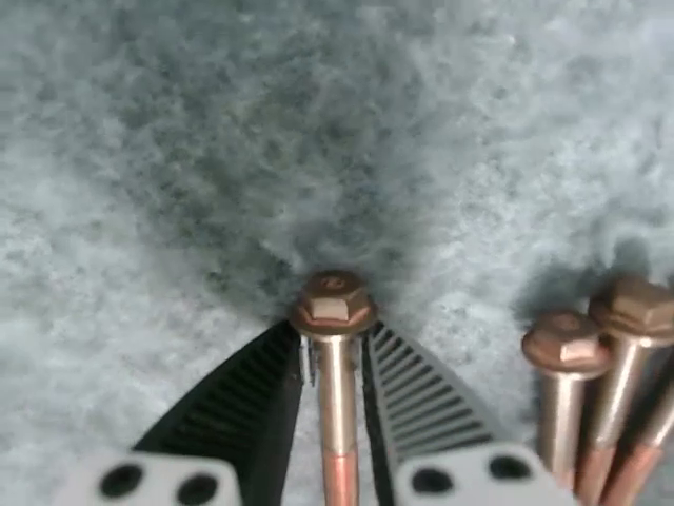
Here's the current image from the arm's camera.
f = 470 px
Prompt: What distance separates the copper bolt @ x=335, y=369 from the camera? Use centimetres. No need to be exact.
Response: 11 cm.

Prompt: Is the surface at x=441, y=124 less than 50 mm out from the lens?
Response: No.

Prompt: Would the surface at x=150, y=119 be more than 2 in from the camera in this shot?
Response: Yes.

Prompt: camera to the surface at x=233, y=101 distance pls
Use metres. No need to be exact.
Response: 0.10 m.

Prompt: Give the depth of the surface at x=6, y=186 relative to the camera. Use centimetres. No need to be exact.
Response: 10 cm.

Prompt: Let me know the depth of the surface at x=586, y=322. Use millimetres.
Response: 116 mm.

